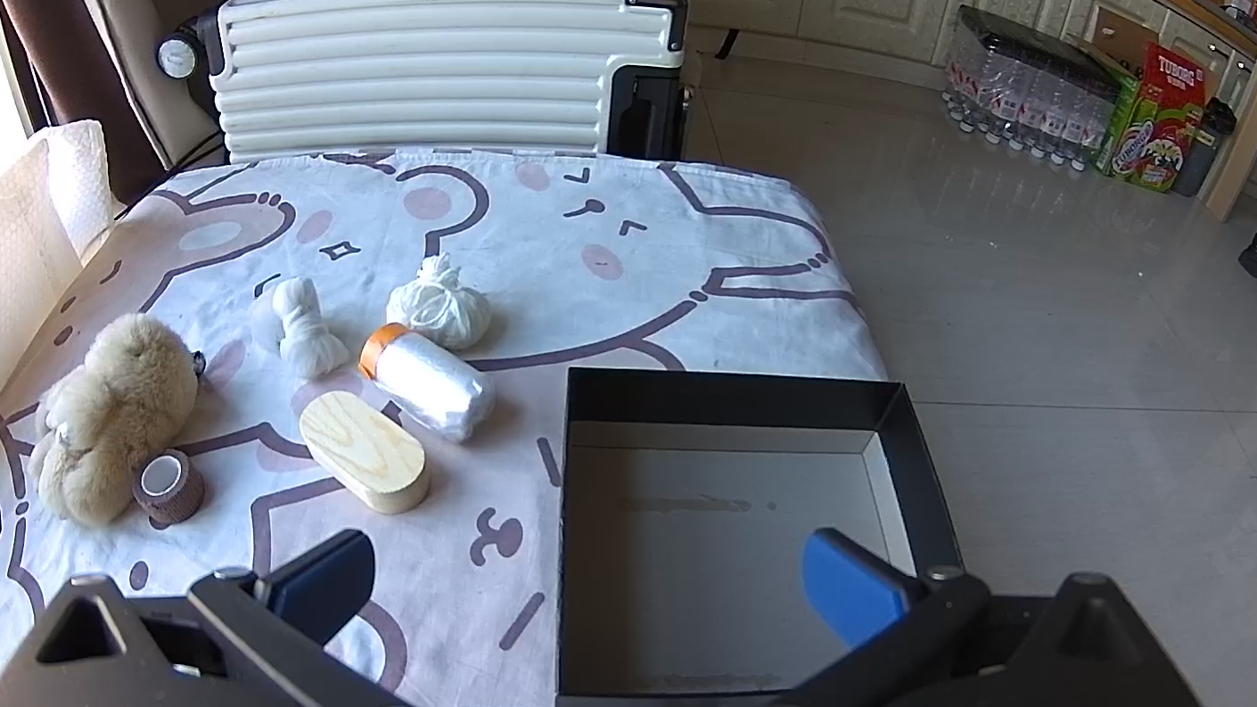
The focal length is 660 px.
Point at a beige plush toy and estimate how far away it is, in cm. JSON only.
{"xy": [122, 406], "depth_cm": 33.2}
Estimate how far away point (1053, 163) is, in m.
1.151
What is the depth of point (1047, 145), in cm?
111.0
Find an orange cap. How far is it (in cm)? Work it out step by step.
Position in the image: (384, 333)
Edges: (362, 372), (396, 323)
Size in pixels = √((396 − 362)² + (372 − 323)²) = 60 px
True size ≈ 3.7 cm
Depth = focal length × true size ÷ size in pixels = 660 × 3.7 ÷ 60 = 40.7 cm
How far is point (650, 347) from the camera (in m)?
0.451
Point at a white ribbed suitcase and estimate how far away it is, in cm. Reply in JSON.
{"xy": [538, 44], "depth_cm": 55.9}
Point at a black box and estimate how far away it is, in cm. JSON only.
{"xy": [702, 482], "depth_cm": 36.1}
